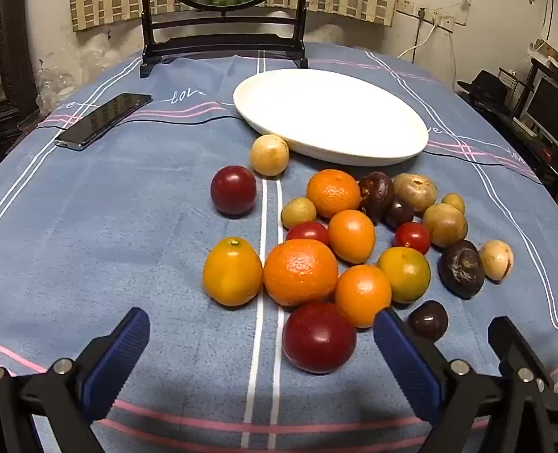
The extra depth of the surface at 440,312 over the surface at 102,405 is 95 millimetres.
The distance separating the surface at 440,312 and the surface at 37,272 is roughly 306 millimetres.
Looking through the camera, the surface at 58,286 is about 155 millimetres away.
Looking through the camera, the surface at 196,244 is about 197 millimetres away.
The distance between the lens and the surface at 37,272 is 159 millimetres.
